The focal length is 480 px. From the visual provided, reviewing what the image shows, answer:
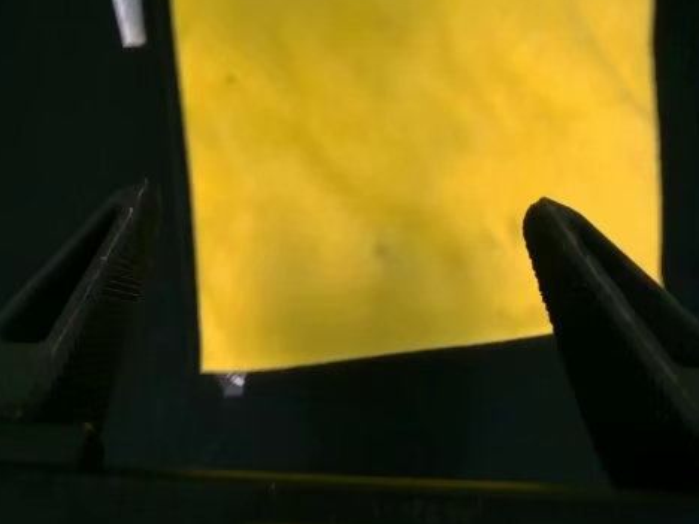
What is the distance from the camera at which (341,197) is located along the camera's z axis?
0.270 meters

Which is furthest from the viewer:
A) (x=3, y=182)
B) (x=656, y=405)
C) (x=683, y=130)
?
(x=683, y=130)

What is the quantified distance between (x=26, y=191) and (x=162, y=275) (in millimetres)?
81

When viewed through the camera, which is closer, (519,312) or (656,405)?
(656,405)

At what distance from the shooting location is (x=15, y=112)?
8.85 inches

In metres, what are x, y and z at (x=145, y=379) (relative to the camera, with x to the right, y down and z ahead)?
(-0.112, 0.065, 0.254)

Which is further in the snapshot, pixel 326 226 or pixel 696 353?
pixel 326 226

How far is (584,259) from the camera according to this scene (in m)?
0.105

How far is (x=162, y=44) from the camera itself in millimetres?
239

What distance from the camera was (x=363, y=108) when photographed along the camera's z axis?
26.9cm

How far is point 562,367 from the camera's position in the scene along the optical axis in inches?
12.49

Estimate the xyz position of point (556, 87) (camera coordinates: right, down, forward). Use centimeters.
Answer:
(11.9, -10.2, 29.4)

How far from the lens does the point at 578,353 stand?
0.105 metres

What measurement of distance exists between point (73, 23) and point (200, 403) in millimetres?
213

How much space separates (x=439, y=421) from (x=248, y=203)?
0.173m

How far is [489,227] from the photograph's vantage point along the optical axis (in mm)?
293

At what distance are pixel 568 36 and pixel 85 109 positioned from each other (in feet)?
0.894

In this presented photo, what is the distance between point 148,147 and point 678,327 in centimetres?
23.3

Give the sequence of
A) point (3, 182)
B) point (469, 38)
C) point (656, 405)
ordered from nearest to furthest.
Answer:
point (656, 405), point (3, 182), point (469, 38)

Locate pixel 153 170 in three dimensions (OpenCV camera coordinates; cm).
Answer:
(-10.4, -4.8, 24.3)

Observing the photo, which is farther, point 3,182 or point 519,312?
point 519,312

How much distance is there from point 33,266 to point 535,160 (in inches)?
11.23

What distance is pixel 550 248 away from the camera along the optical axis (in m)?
0.116
